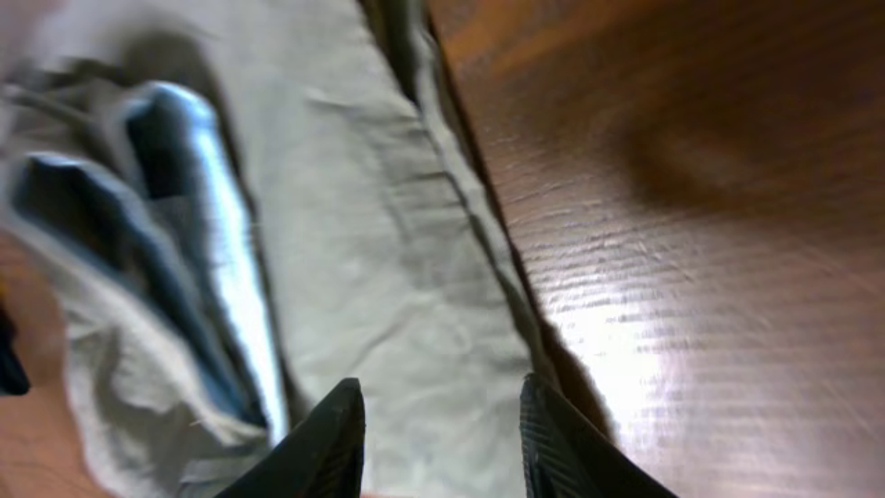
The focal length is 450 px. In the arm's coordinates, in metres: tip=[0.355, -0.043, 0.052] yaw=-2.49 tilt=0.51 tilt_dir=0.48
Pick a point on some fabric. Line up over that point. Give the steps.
Fabric: pixel (401, 303)
Where the gripper would land: (531, 297)
Gap right in the picture: about -0.046 m
Gap up in the picture: about -0.010 m
Picture right, in the arm's axes = (cos(yaw), sin(yaw)) = (cos(-2.49), sin(-2.49)) = (-0.795, -0.606)
Picture up, in the arm's axes = (-sin(yaw), cos(yaw)) = (0.606, -0.795)
Move = gap right * picture right + gap up * picture up = -0.046 * (-0.795, -0.606) + (-0.010) * (0.606, -0.795) = (0.031, 0.036) m
Goal = tip + move = (0.355, -0.043) + (0.031, 0.036) = (0.386, -0.007) m
Length of the move = sqrt(0.031^2 + 0.036^2) = 0.048 m
Already lined up (within 0.02 m)? 0.048 >= 0.02, so no
